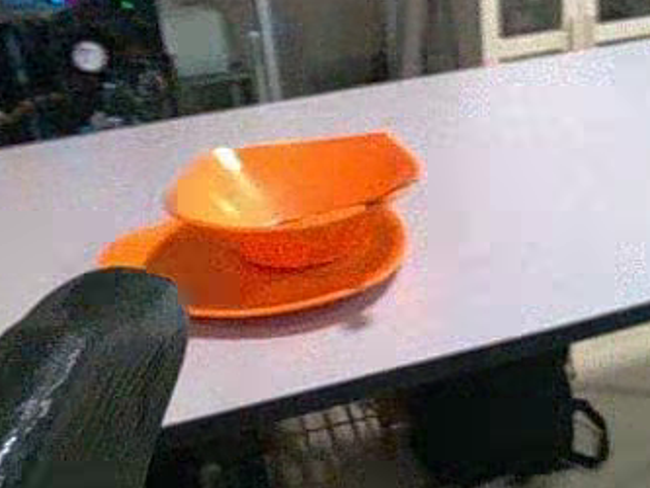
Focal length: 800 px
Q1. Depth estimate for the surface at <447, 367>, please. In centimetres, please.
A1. 42.1 centimetres.

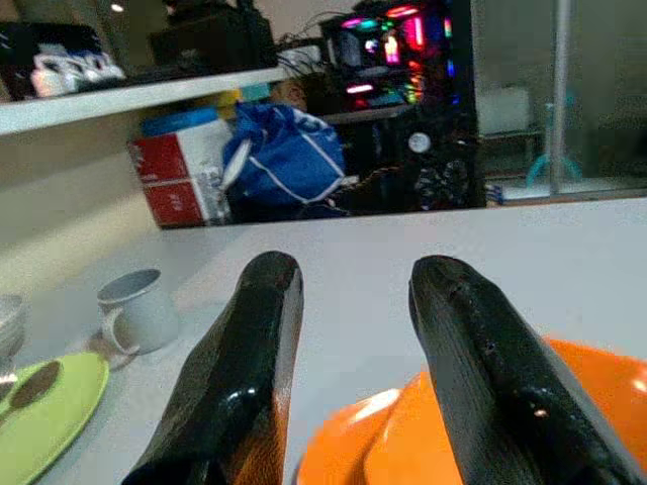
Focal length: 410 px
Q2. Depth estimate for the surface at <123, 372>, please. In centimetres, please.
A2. 43.6 centimetres.

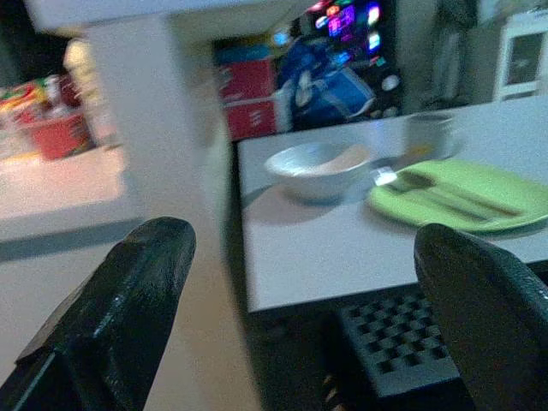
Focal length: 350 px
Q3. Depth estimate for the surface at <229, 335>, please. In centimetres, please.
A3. 55.5 centimetres.

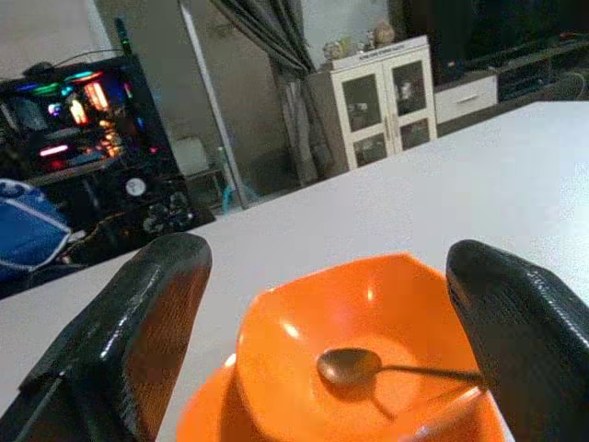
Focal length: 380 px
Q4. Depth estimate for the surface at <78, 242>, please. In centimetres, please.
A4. 82.5 centimetres.

